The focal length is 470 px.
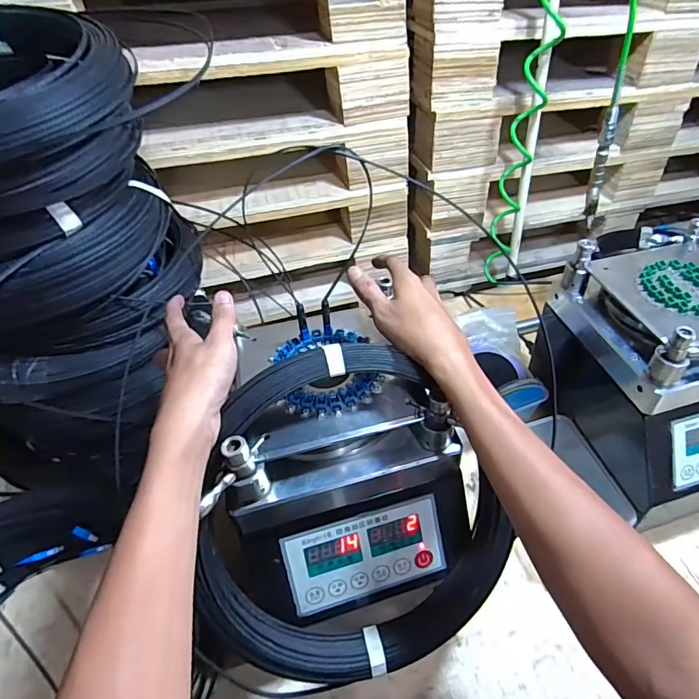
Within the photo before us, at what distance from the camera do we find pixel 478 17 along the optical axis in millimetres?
726

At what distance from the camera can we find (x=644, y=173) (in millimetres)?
975

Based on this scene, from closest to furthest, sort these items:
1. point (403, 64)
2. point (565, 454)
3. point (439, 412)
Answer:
point (439, 412) → point (565, 454) → point (403, 64)

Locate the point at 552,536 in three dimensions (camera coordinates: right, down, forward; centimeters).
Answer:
(14.2, 12.8, 30.7)

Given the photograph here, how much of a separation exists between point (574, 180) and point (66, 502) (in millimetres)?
1055

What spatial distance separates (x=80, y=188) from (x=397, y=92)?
51.8 centimetres

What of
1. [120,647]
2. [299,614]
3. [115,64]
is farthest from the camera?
[115,64]

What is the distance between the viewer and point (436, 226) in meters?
0.96

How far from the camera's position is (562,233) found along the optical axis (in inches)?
46.07

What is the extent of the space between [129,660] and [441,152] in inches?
33.74

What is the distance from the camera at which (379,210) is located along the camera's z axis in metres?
0.93

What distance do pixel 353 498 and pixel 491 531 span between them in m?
0.14

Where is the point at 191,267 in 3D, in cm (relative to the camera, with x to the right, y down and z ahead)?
(-20.9, -11.4, 67.1)

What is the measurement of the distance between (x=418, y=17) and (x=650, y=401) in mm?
724

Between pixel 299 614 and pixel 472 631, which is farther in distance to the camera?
pixel 472 631

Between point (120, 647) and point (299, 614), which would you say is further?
point (299, 614)

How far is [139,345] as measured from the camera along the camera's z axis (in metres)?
0.63

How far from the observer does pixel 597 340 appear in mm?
538

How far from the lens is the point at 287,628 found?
436 millimetres

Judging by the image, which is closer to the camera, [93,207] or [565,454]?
[93,207]

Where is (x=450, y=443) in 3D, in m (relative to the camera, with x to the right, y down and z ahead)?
(0.100, 0.089, 0.437)

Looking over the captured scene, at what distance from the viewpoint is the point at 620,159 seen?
3.135ft

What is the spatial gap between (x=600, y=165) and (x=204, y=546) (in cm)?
78.2
